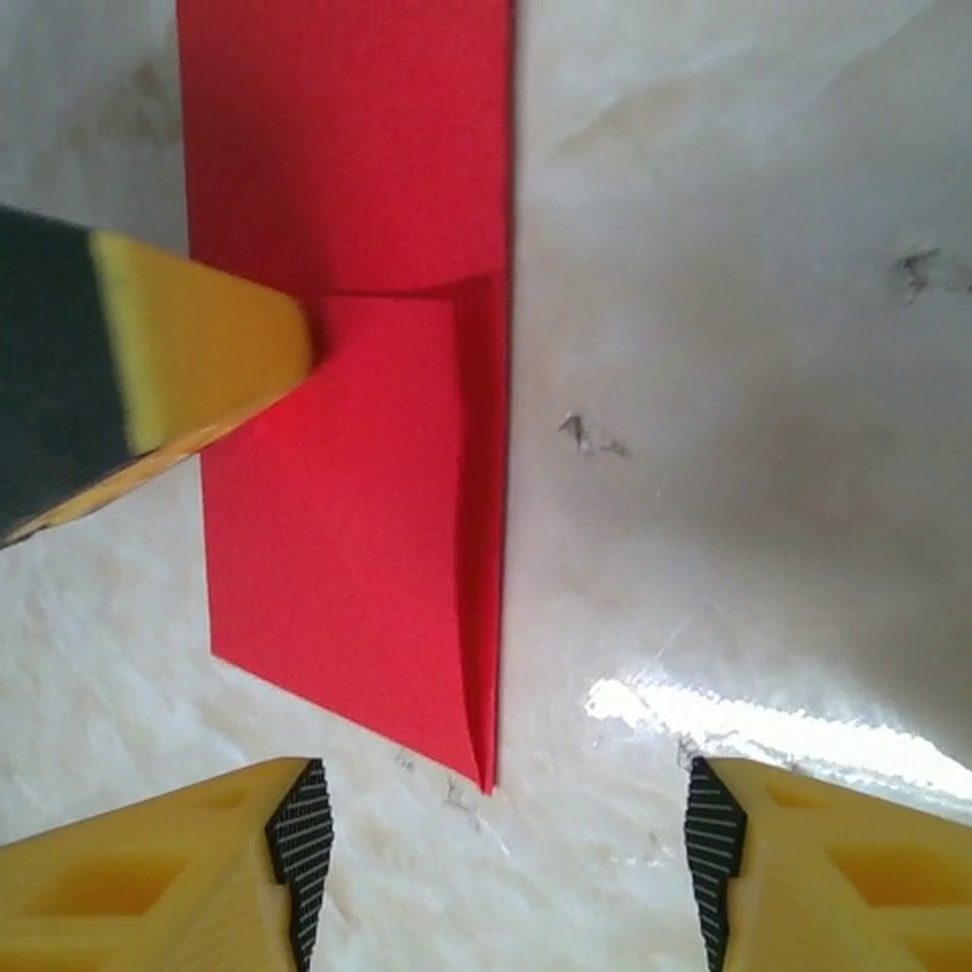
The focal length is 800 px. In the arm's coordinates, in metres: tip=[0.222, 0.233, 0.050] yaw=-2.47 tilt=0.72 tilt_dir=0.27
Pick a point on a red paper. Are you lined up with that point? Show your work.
Red paper: pixel (349, 152)
Spot straight below the gripper: (675, 678)
Error right in the picture ≈ -0.070 m
Error up in the picture ≈ 0.087 m
Picture right, in the arm's axes = (cos(yaw), sin(yaw)) = (cos(-2.47), sin(-2.47)) = (-0.783, -0.622)
Picture up, in the arm's axes = (-sin(yaw), cos(yaw)) = (0.622, -0.783)
Move = error right × picture right + error up × picture up = -0.070 × (-0.783, -0.622) + 0.087 × (0.622, -0.783) = (0.109, -0.025) m
Goal = tip + move = (0.222, 0.233) + (0.109, -0.025) = (0.331, 0.208) m
Length of the move = √(0.109² + (-0.025)²) = 0.112 m
Lined up (within 0.02 m)? 0.112 ≥ 0.02, so no
